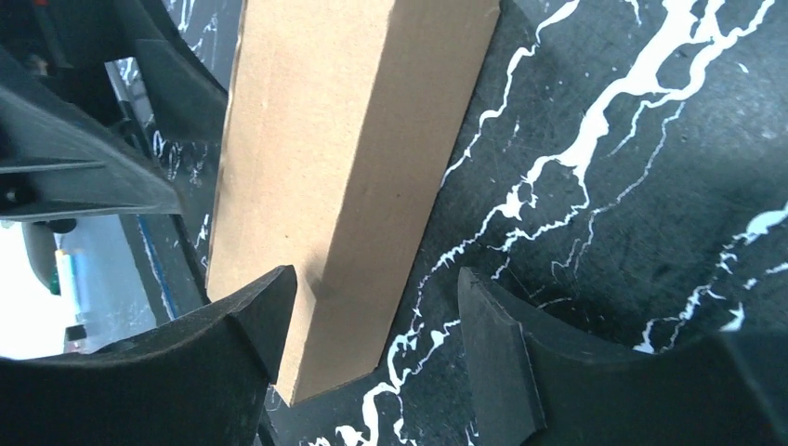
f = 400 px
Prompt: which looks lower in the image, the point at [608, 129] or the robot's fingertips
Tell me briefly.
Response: In the image, the robot's fingertips appear lower than the point at [608, 129].

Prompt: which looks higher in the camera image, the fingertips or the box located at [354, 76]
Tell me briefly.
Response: In the camera image, the box located at [354, 76] appears higher than the fingertips.

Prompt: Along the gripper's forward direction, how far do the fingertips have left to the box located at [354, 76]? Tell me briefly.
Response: Roughly 4.1 cm.

